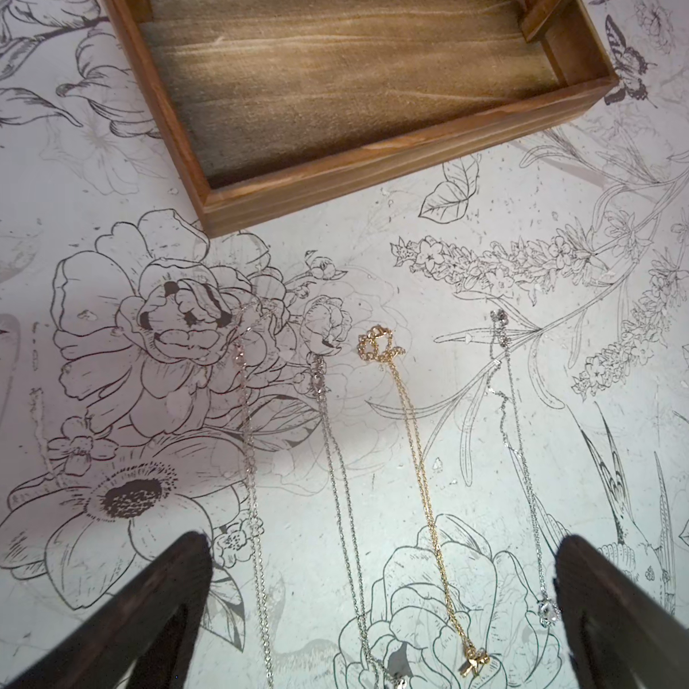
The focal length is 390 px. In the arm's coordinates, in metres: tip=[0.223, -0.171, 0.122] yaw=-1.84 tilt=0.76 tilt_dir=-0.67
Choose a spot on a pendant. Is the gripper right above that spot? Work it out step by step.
Pendant: at (547, 615)
Spot straight below the gripper: (309, 489)
Offset right in the image ≈ 0.145 m
Offset up in the image ≈ -0.075 m
Image right, in the arm's axes = (cos(yaw), sin(yaw)) = (cos(-1.84), sin(-1.84)) = (-0.266, -0.964)
Image up, in the arm's axes = (-sin(yaw), cos(yaw)) = (0.964, -0.266)
Move = offset right * image right + offset up * image up = 0.145 * (-0.266, -0.964) + (-0.075) * (0.964, -0.266) = (-0.111, -0.120) m
New position = tip + move = (0.223, -0.171) + (-0.111, -0.120) = (0.112, -0.291) m
Length of the move = sqrt((-0.111)^2 + (-0.120)^2) = 0.163 m
Lined up (within 0.02 m)? 0.163 >= 0.02, so no
